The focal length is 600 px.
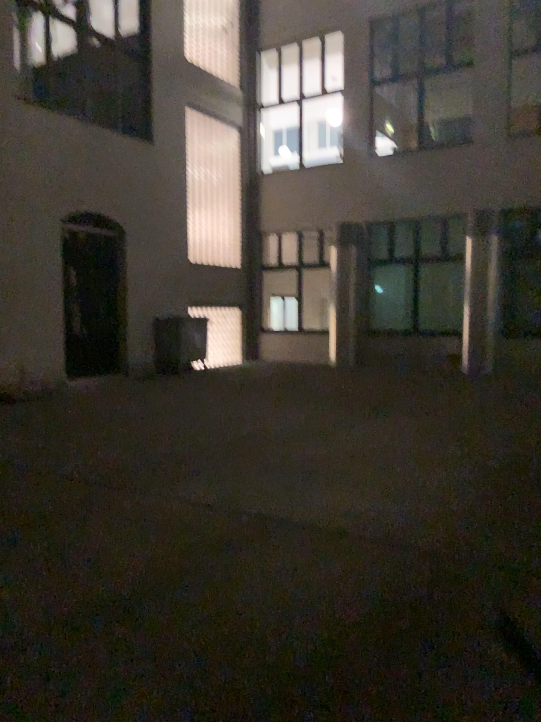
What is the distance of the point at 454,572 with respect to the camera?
121 inches

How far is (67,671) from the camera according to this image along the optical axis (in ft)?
7.71

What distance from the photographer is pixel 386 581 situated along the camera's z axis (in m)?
3.03

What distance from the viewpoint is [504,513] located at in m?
3.76

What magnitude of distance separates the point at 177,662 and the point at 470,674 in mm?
1147

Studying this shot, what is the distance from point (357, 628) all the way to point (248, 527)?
3.91 ft

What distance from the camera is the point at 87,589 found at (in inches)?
117

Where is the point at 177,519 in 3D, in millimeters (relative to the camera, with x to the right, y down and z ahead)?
(-585, 1055, 3820)

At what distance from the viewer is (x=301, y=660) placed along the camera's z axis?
2.43 meters

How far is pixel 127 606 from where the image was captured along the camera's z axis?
285cm

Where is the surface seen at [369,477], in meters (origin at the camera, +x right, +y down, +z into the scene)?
(0.71, 0.88, 4.28)

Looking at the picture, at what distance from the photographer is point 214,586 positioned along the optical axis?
298 cm

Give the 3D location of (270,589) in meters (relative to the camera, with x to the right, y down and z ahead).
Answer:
(0.01, 1.17, 2.96)

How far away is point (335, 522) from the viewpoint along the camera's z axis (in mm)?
3705
